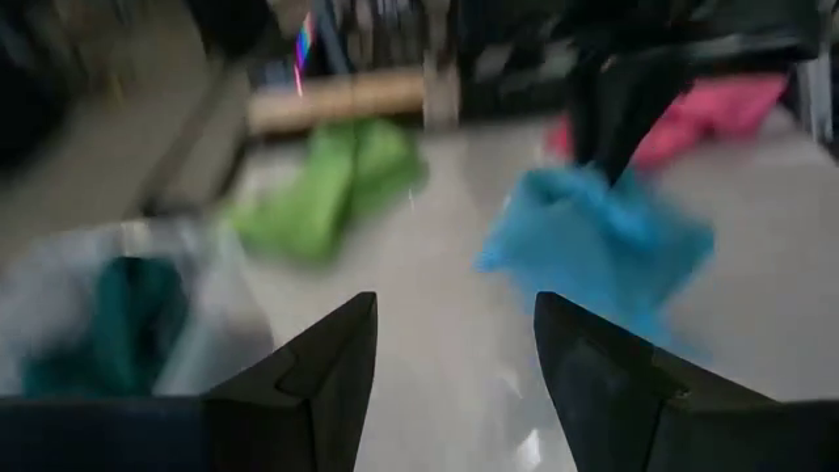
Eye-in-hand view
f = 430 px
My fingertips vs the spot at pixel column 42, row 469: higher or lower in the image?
higher

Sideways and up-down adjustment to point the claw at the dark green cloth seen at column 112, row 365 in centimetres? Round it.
21 to the left, 12 down

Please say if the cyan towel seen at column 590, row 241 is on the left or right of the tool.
right

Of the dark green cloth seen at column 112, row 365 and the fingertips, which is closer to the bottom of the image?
the dark green cloth seen at column 112, row 365

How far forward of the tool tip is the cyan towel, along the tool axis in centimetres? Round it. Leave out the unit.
14

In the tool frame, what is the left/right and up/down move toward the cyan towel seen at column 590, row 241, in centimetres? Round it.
9 to the right, 3 down

